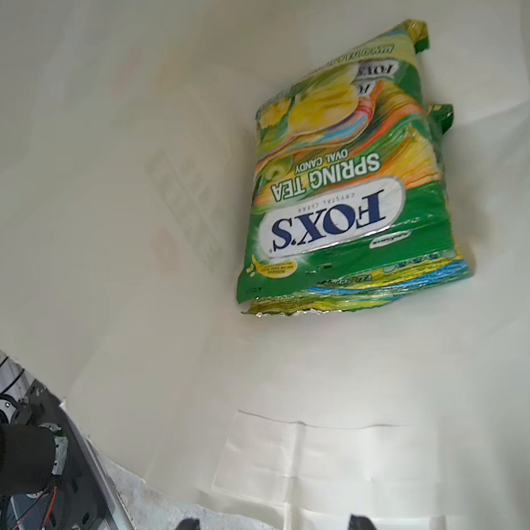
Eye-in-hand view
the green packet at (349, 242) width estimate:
12 centimeters
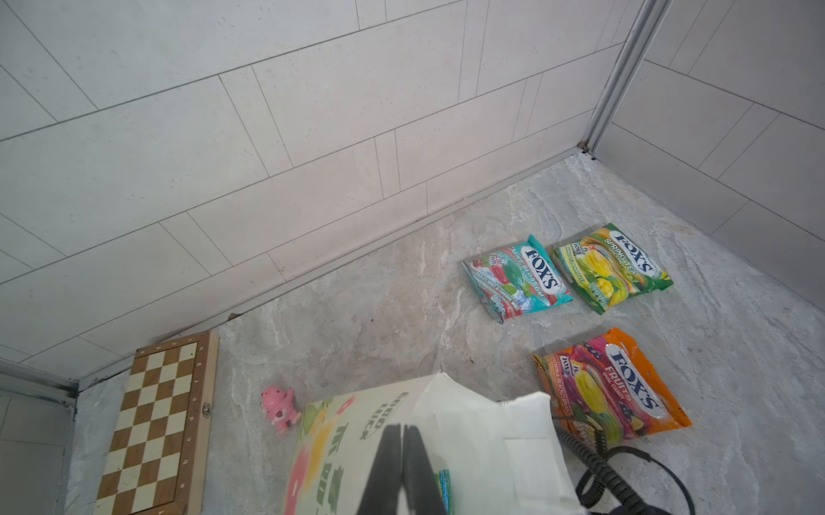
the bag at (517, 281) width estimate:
15 centimeters
